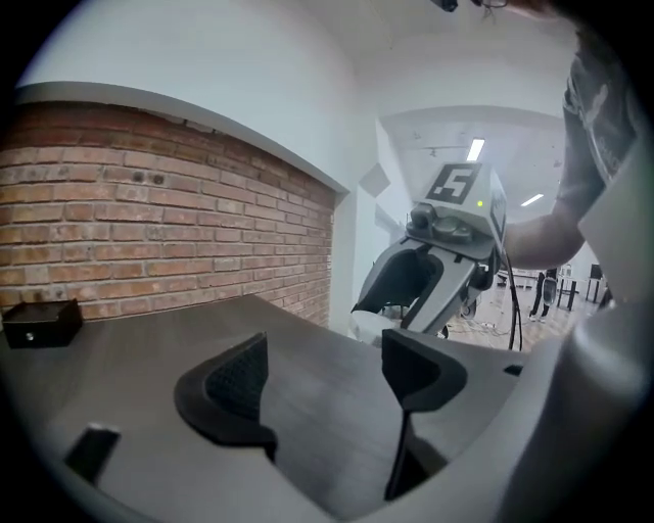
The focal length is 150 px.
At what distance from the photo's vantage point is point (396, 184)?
8.623 ft

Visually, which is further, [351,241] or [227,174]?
[351,241]

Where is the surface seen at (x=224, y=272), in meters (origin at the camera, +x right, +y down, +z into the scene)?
(-0.423, 0.055, 0.573)

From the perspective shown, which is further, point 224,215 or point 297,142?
point 297,142

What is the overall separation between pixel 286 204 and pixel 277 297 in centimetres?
52.2

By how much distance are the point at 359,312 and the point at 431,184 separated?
0.538 ft

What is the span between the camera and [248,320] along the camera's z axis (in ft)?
1.466

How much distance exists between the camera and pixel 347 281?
1.185 meters

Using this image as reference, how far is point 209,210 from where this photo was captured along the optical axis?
50.1 centimetres

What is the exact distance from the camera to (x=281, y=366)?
27.5 cm

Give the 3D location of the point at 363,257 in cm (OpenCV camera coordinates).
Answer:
(31.4, -1.0, 128.6)

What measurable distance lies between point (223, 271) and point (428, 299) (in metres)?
0.686

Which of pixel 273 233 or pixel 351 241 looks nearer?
pixel 273 233

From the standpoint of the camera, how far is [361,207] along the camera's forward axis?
3.905 feet

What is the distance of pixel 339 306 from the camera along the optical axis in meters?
1.229

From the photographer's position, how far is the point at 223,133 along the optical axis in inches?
18.48

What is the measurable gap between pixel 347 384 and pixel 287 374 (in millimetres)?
117
